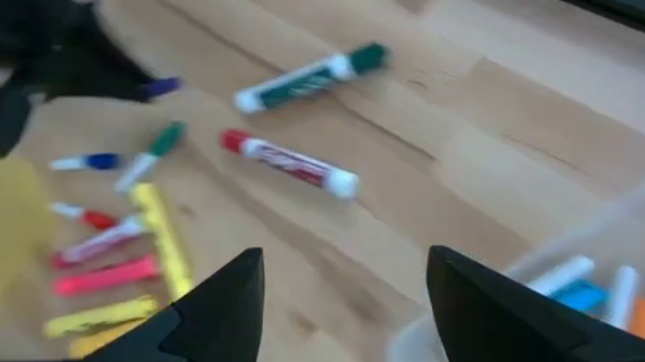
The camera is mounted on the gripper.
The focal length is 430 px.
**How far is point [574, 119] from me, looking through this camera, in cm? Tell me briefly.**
The estimated depth of point [574, 119] from the camera is 26.5 cm.

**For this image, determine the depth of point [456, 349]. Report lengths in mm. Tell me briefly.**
In this image, the depth of point [456, 349] is roughly 90 mm.

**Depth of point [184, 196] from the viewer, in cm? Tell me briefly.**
The camera is separated from point [184, 196] by 36.9 cm.

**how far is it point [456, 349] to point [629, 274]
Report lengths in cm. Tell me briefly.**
The direct distance between point [456, 349] and point [629, 274] works out to 20.3 cm.

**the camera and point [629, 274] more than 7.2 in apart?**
yes

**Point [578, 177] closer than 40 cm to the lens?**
yes

